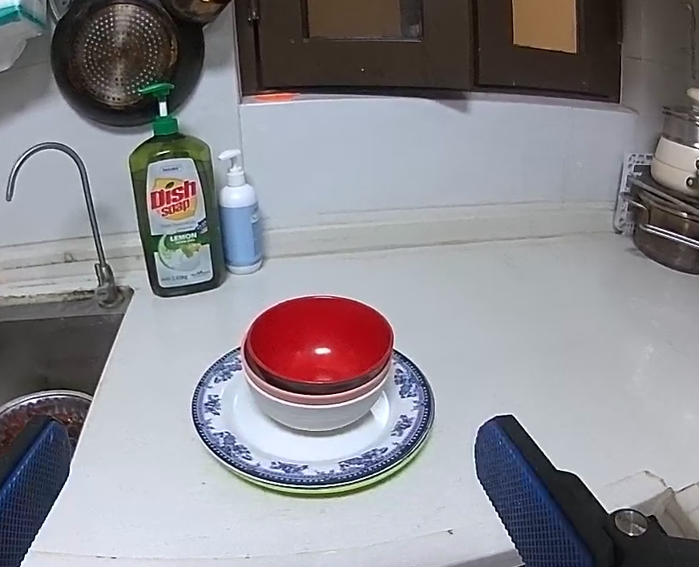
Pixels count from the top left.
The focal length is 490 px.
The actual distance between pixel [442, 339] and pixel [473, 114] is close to 0.378m.
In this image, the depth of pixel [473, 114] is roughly 0.720m.
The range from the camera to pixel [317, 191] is 0.727m.
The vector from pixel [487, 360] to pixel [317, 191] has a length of 0.365m.
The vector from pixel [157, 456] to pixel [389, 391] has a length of 0.212m.
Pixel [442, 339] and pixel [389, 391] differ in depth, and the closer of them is pixel [389, 391].
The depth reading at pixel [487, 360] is 0.509m.
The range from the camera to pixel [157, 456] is 0.373m.
